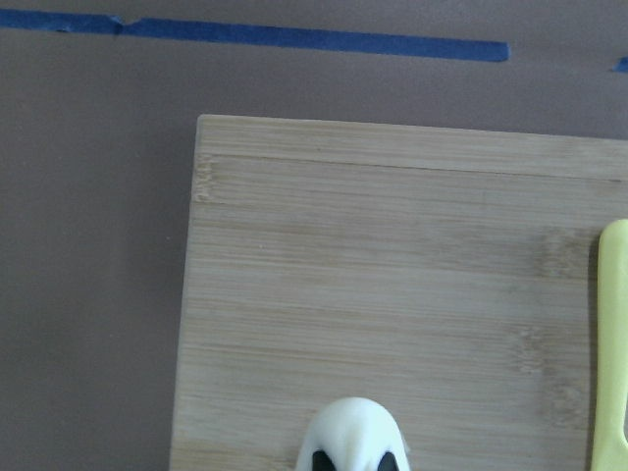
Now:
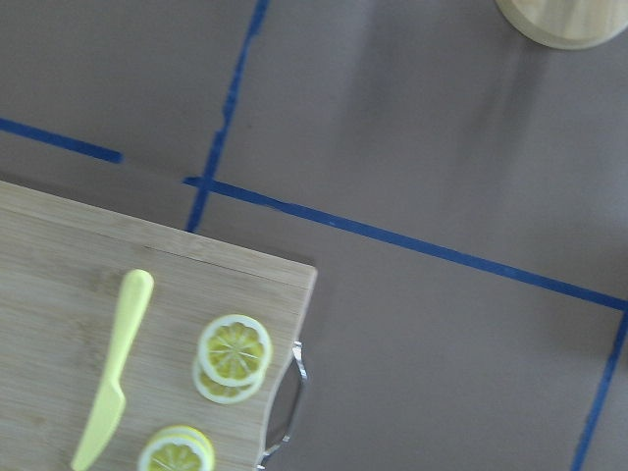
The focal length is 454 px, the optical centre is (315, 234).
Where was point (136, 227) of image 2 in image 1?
[588, 149]
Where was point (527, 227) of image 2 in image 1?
out of view
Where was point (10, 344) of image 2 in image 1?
[415, 400]
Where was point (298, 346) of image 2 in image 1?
out of view
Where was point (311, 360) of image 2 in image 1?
out of view
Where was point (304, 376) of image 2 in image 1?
out of view
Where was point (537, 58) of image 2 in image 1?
out of view
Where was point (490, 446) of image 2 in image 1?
out of view
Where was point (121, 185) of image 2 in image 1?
[520, 96]
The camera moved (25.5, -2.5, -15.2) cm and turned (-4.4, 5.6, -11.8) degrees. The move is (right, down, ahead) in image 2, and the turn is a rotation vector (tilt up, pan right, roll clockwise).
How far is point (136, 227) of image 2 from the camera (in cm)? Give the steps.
Match in image 1: (588, 149)
Lens distortion: small
Without the rotation = (588, 149) rotated by (4.4, -5.6, 11.8) degrees = (548, 169)
Shift in x = 548 - 136 = 412 px
Pixels from centre = 548 - 315 = 233 px
Depth = (focal length * move right - pixels from centre * move ahead) / shift = (454 * 25.5 - 233 * (-15.2)) / 412 = (11577 - (-3541.6)) / 412 = 15118.6 / 412 = 36.7 cm
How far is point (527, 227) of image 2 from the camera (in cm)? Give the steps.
Match in image 1: out of view, so can't triangulate
Estimated depth ~ 40.5 cm
